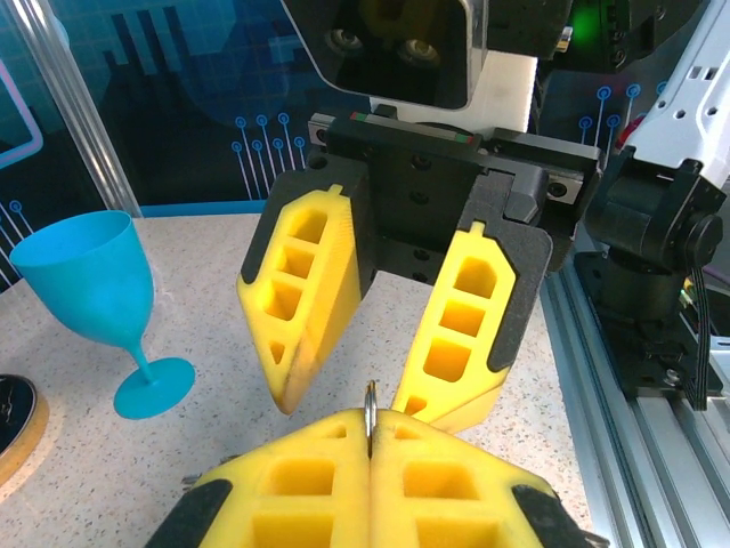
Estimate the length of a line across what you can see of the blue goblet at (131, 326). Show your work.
Physical span ≈ 18.2 cm
Endpoints: (58, 222), (182, 397)
Span in pixels = √((182 - 58)² + (397 - 222)²) = 214 px
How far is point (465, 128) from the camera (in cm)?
14.8
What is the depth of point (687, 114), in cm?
30.7
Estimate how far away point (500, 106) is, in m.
0.137
